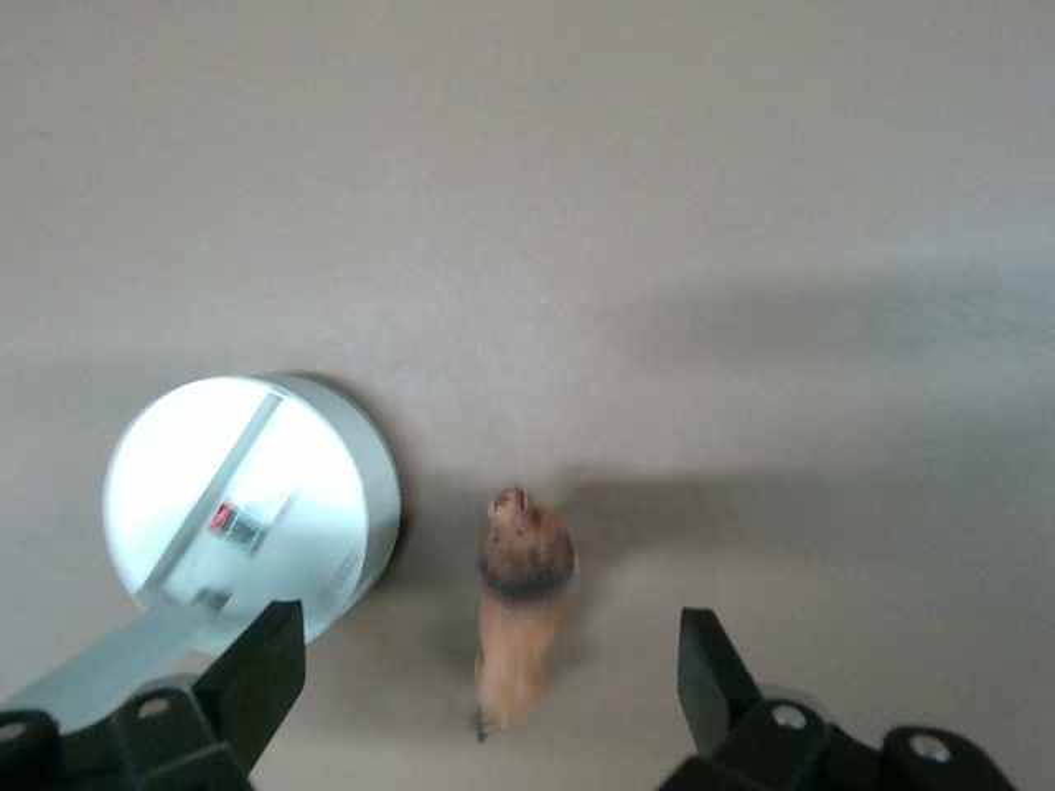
Prompt: Measured side to side, is the lion statue @ (523, 618) larger than 60 mm? Answer yes or no.
Response: no

Prompt: Tell me how far into the scene the white disc @ (249, 496) sits, measured from the camera.
Response: 269 mm

